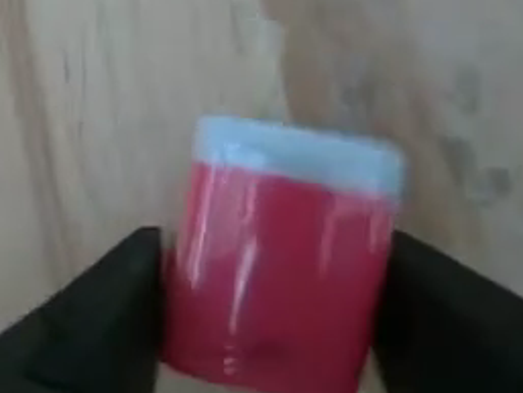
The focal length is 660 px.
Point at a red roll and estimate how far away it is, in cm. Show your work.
Position in the image: (275, 271)
Endpoints: (251, 387), (304, 130)
Size in pixels = √((304 - 251)² + (387 - 130)²) = 262 px
Physical size ≈ 3.2 cm
Distance = focal length × physical size / size in pixels = 660 × 3.2 / 262 = 8.1 cm
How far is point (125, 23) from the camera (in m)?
0.113
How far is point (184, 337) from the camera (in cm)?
8.4
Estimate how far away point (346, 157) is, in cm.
8.1
